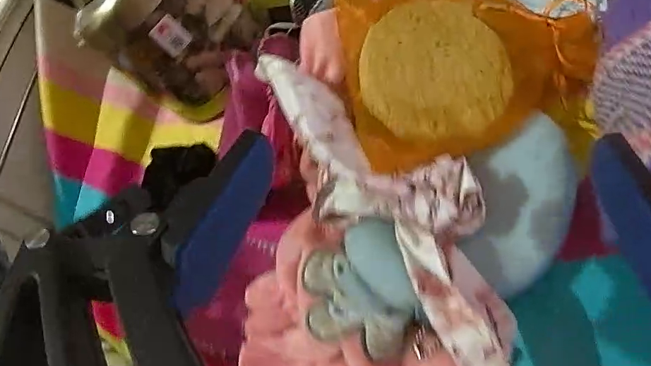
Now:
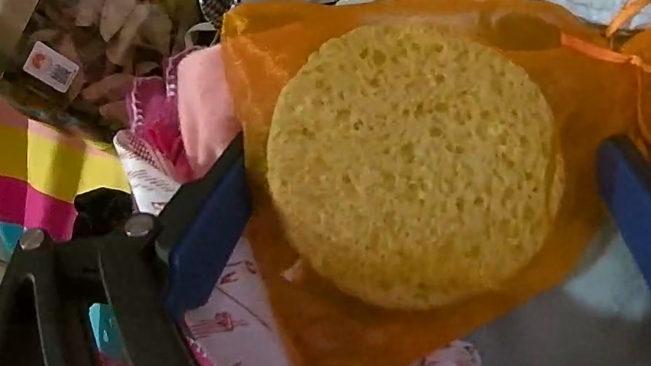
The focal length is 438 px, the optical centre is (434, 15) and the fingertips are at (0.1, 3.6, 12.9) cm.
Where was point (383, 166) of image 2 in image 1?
[419, 68]
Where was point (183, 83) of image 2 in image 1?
[307, 29]
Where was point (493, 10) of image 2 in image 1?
[479, 1]
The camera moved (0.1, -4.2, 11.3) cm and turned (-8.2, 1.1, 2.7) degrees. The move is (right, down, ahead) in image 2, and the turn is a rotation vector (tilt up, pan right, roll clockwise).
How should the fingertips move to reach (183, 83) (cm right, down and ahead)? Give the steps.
In image 1: (307, 29)
Lens distortion: too large to triangulate
Depth by eye: about 11.4 cm
Right of the camera: about -7.5 cm
Down from the camera: about 2.0 cm
Offset = (right, down, depth) - fingertips = (-7.5, 2.0, 11.4) - (0.1, 3.6, 12.9) = (-7.6, -1.6, -1.5) cm
Between the fingers? no
